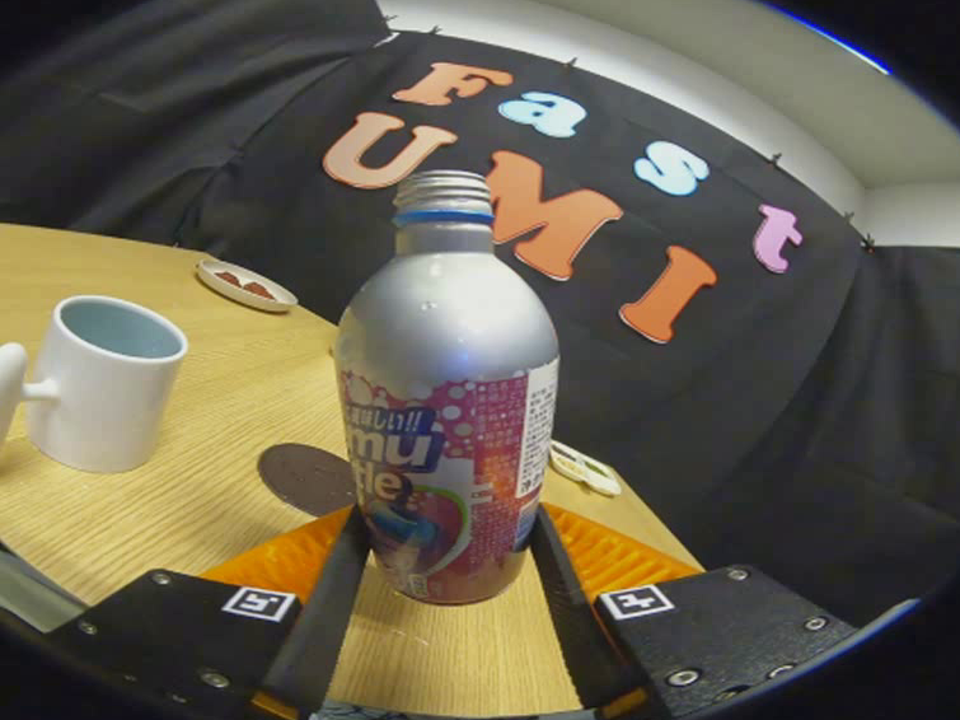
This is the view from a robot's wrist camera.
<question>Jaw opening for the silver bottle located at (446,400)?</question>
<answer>0.061 m</answer>
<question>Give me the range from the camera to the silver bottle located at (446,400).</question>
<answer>0.099 m</answer>
